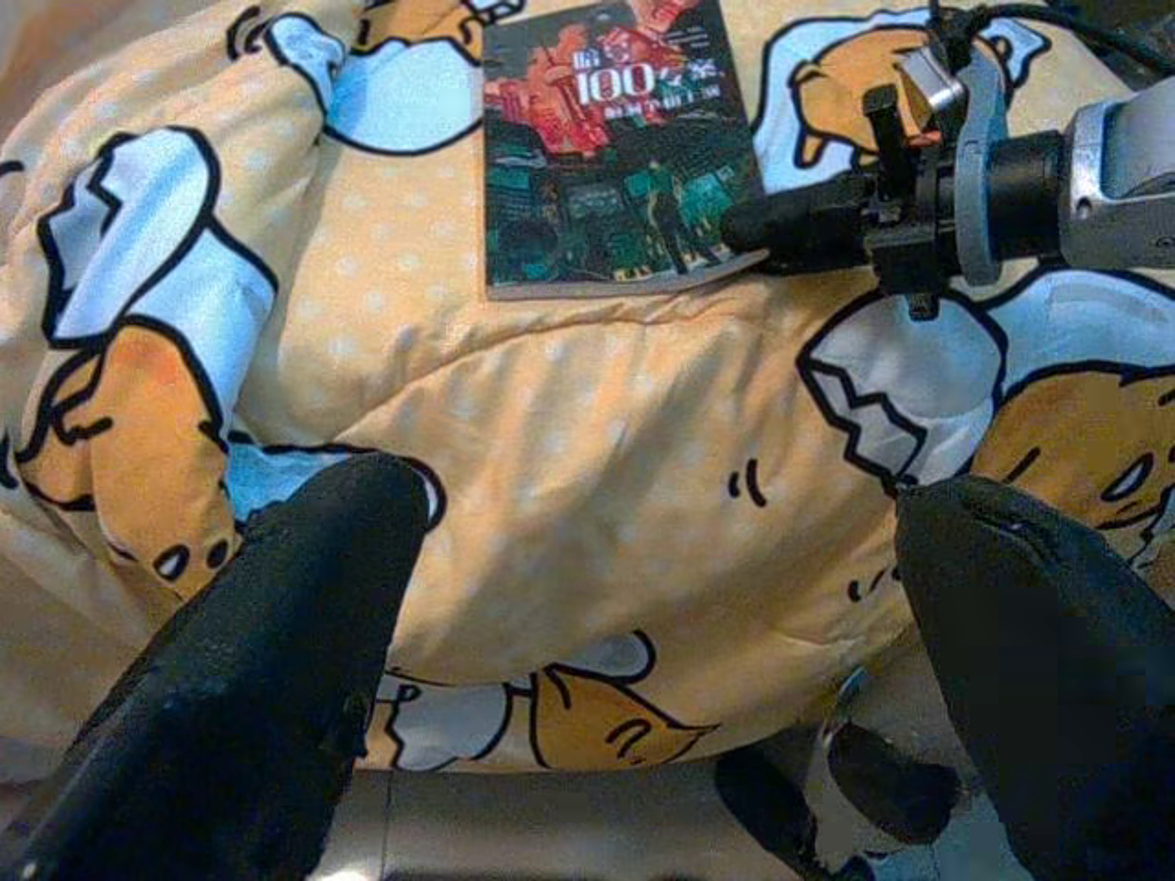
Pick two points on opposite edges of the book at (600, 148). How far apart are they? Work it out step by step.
Real span ~ 14.0 cm
Edge pixels: (485, 155), (751, 141)
Span in pixels = sqrt((751 - 485)**2 + (155 - 141)**2) = 266 px
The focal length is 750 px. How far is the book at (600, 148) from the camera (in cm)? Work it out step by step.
Distance = focal length * real span / span in pixels = 750 * 14.0 / 266 = 39.5 cm
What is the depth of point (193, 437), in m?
0.31
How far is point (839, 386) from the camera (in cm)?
36.9
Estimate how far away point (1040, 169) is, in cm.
27.1
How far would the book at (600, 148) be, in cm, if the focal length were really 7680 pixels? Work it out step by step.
Distance = focal length * real span / span in pixels = 7680 * 14.0 / 266 = 404.2 cm
